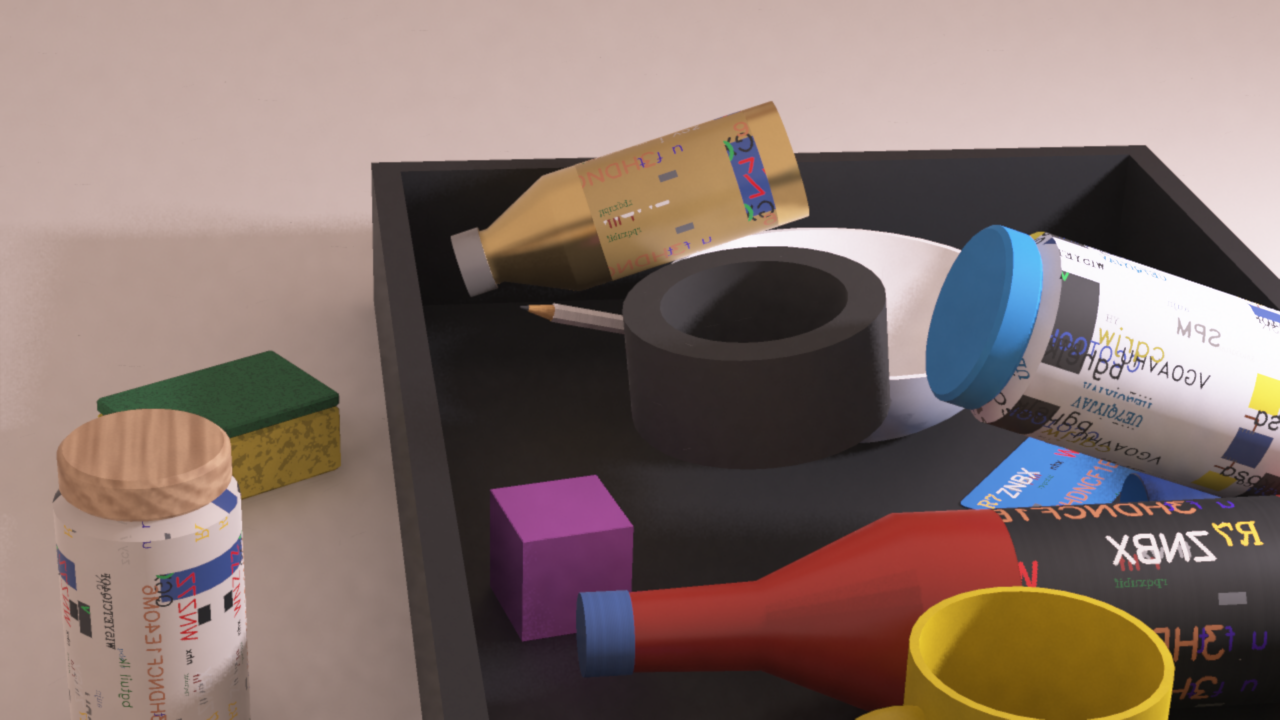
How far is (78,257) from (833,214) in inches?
15.58

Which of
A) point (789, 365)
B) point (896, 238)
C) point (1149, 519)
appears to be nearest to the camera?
point (1149, 519)

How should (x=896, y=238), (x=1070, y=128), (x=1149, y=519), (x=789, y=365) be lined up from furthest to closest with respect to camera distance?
1. (x=1070, y=128)
2. (x=896, y=238)
3. (x=789, y=365)
4. (x=1149, y=519)

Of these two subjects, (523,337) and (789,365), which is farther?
(523,337)

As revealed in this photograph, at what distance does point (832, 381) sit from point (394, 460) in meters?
0.210

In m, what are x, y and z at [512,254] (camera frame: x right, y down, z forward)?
(-0.059, -0.049, 1.097)

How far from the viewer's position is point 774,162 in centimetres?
108.5

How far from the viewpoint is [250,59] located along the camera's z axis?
1.559 m

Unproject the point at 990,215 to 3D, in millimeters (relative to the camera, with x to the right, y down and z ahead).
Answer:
(180, -74, 1220)

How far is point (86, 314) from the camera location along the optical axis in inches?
46.46

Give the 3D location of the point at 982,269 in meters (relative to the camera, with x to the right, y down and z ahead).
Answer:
(0.126, -0.033, 0.876)

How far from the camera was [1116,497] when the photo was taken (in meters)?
1.029

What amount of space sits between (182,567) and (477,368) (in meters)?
0.366

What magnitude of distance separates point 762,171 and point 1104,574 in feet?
1.045

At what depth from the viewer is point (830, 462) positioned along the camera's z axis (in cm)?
105.1

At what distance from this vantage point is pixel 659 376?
0.932 metres

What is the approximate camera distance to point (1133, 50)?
1636 mm

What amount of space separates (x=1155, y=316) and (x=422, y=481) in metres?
0.274

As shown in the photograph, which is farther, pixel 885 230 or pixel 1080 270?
pixel 885 230

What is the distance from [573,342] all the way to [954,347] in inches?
12.48

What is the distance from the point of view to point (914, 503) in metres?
1.018

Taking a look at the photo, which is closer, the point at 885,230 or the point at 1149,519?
the point at 1149,519

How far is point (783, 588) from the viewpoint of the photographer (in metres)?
0.838
